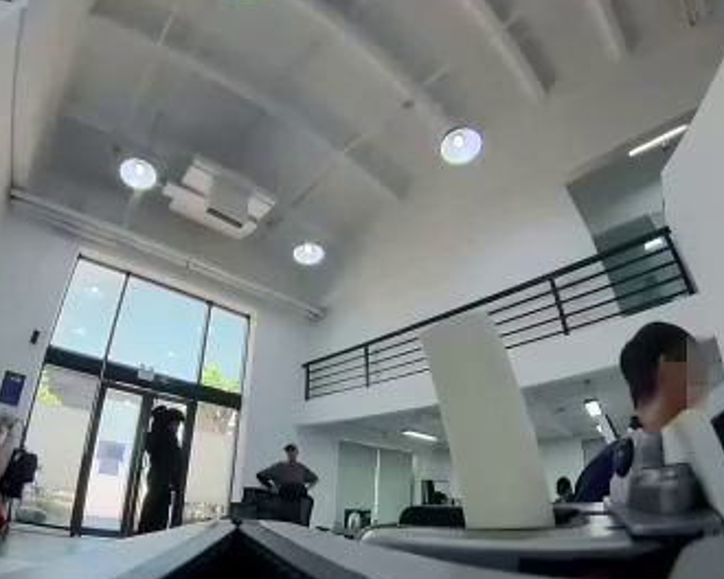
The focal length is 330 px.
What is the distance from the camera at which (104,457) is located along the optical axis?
339.5cm

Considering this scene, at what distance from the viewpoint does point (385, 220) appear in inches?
272.61

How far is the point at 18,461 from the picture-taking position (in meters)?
2.064

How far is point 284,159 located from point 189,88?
6.174ft

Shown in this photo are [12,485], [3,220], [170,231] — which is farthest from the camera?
[170,231]

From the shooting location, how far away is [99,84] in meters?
3.524

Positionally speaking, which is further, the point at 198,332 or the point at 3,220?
the point at 198,332

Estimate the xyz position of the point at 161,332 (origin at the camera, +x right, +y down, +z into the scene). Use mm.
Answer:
(-3454, 660, 5021)

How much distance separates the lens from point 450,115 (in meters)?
5.320

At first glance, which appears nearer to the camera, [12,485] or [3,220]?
[12,485]

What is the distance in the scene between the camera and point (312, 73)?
14.804ft

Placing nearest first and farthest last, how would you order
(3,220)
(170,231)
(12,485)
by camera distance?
(12,485) < (3,220) < (170,231)

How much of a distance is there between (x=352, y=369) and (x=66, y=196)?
5.999m

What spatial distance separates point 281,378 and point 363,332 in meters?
1.866

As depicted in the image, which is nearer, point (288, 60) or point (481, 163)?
point (288, 60)

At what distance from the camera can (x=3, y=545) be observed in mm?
1396

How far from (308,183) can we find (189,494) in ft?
19.165

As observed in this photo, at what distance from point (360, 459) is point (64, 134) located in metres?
8.738

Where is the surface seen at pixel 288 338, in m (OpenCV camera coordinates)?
(-1.523, 1.032, 6.913)

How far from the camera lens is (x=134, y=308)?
479.7 centimetres

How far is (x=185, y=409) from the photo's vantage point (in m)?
4.744

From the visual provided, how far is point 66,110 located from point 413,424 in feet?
25.976

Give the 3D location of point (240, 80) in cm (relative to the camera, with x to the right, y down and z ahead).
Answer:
(-149.0, -307.7, 430.9)
